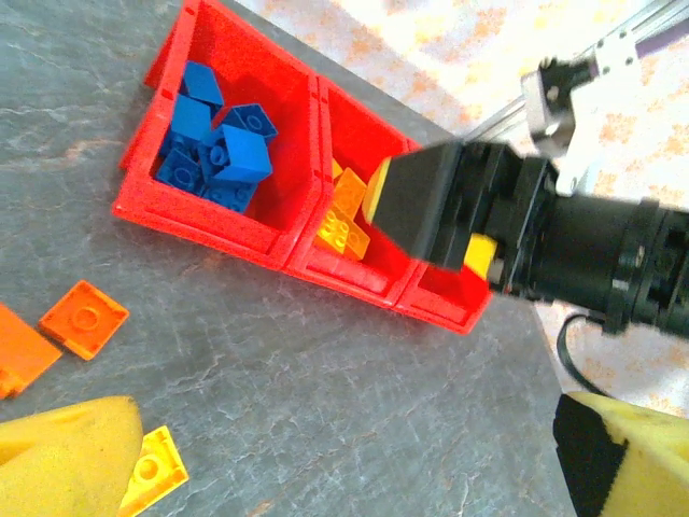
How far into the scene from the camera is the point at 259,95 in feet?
1.24

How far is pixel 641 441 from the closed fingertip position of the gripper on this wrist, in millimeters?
54

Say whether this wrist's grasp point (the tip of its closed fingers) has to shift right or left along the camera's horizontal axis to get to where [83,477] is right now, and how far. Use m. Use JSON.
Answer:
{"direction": "left", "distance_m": 0.048}

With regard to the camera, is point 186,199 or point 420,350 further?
point 420,350

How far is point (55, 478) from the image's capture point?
0.07m

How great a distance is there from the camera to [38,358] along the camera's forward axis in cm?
19.0

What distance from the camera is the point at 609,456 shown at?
0.07m

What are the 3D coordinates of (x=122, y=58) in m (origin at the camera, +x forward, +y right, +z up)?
(0.337, -0.174, 0.161)

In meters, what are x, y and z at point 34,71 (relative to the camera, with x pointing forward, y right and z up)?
(0.282, -0.204, 0.126)

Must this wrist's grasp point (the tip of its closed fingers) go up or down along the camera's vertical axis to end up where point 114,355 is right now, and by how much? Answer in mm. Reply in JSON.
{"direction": "down", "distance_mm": 21}

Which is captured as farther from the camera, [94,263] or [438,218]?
[94,263]

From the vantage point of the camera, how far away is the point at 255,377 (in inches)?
11.66

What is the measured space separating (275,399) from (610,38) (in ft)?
0.94

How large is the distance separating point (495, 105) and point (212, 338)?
2.361 ft

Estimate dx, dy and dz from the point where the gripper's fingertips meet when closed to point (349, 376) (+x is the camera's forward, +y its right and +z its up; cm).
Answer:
(26.3, 0.7, -6.4)

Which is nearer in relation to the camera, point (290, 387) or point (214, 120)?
point (290, 387)

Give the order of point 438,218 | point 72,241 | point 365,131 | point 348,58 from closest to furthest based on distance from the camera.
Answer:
point 438,218 < point 72,241 < point 365,131 < point 348,58

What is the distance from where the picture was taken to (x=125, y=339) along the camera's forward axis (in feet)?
0.82

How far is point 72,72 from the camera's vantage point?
301 mm

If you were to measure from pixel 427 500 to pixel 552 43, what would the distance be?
0.70 meters

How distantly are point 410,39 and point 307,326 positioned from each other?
0.49m

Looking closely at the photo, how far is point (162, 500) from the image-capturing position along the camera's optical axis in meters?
0.23

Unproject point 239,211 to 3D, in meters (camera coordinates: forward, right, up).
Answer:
(0.322, -0.076, 0.036)

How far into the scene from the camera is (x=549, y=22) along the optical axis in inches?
25.30

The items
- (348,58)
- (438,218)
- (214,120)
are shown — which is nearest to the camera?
(438,218)

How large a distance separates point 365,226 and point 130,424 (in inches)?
14.21

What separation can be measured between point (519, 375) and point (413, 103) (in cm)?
47.8
